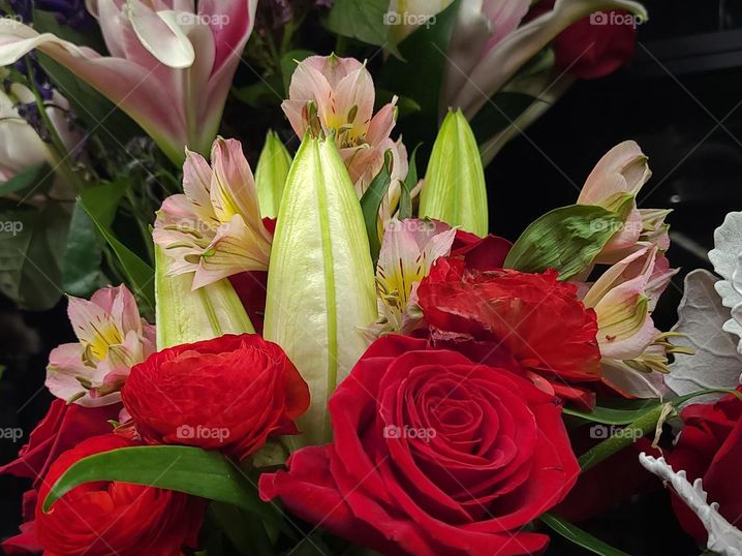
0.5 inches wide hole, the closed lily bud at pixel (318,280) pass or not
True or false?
false

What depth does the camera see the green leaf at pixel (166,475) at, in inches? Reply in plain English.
It's roughly 20.1 inches from the lens.

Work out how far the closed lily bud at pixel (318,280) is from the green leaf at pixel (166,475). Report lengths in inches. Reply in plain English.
Roughly 3.2 inches in a straight line.

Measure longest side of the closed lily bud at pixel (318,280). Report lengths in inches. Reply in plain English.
Roughly 3.7 inches.

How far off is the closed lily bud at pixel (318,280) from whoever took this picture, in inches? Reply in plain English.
It's roughly 21.5 inches from the lens.

